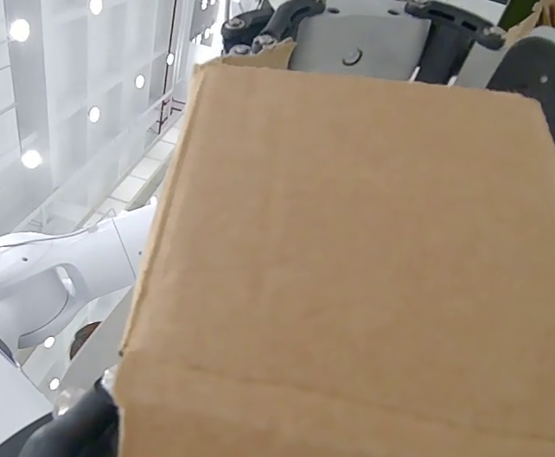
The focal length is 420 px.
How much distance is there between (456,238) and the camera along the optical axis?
0.077 meters

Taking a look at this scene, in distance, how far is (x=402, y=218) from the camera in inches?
3.10

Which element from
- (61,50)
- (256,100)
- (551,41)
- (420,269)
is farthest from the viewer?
(61,50)

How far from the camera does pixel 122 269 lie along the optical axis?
47.0 cm

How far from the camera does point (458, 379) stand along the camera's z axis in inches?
2.43

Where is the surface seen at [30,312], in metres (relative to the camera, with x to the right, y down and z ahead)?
(-0.291, 0.097, 0.430)

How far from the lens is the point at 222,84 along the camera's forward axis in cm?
9.7

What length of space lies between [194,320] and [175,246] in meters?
0.014

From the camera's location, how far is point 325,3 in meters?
0.178

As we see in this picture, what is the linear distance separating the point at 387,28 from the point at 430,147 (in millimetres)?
115

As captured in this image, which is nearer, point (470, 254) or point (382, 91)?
point (470, 254)

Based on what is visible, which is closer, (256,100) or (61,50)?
(256,100)

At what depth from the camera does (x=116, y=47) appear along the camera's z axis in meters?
5.425

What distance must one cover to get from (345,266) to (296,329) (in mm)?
15

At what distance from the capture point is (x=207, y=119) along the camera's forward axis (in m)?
0.089

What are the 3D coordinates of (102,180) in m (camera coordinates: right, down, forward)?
(-2.596, -0.738, 5.768)

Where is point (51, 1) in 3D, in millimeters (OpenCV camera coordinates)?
(-2448, -2528, 4191)

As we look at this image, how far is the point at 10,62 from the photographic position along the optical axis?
4122 millimetres

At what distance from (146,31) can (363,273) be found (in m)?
6.909

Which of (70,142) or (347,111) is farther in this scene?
(70,142)

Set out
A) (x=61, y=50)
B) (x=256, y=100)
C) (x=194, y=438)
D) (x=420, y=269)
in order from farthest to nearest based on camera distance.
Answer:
(x=61, y=50) > (x=256, y=100) > (x=420, y=269) > (x=194, y=438)

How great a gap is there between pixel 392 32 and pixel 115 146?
6.313m

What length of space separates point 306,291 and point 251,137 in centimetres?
3.7
